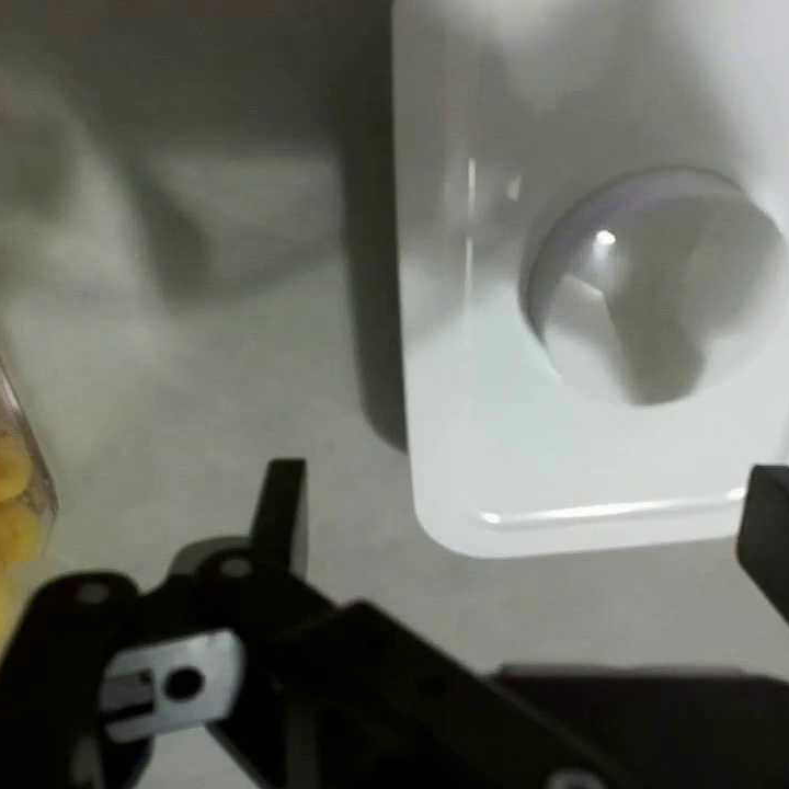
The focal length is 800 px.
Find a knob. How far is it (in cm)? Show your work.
Pixel: (660, 296)
Opposite edges: (564, 376), (736, 186)
Size in the image = sqrt((736 - 564)^2 + (376 - 186)^2) = 256 px
Physical size ≈ 5.0 cm
Depth = focal length * physical size / size in the image = 800 * 5.0 / 256 = 15.6 cm
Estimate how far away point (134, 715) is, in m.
0.109
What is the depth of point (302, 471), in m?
0.147
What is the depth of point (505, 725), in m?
0.076
